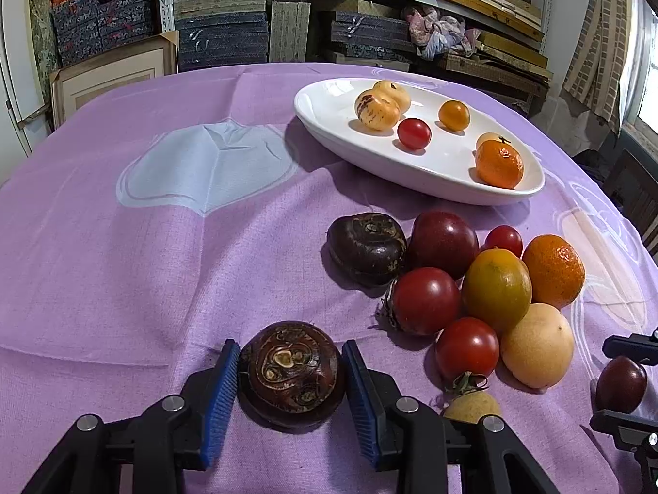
**Which way, leftward or rightward in the camera's view, must the orange-brown fruit at pixel x=547, y=253 be slid to knock into the dark brown fruit at pixel x=291, y=367?**
leftward

**A sideways reach starts at the orange-brown fruit at pixel x=547, y=253 and ends at the dark brown fruit at pixel x=291, y=367. Which image direction is that, left or right?**
left

